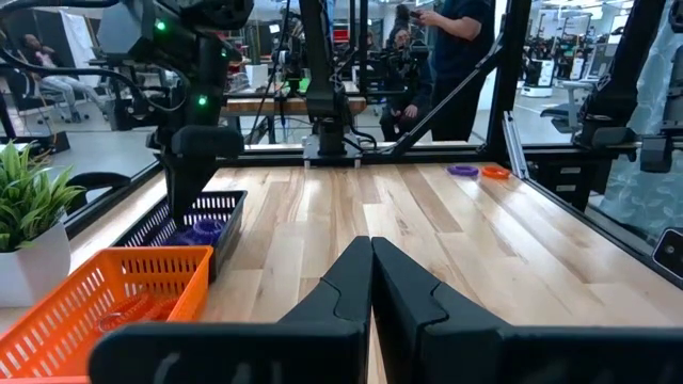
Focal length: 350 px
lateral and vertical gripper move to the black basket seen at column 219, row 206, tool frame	188mm left and 125mm down
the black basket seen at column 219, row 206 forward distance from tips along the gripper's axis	354mm
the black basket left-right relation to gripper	left
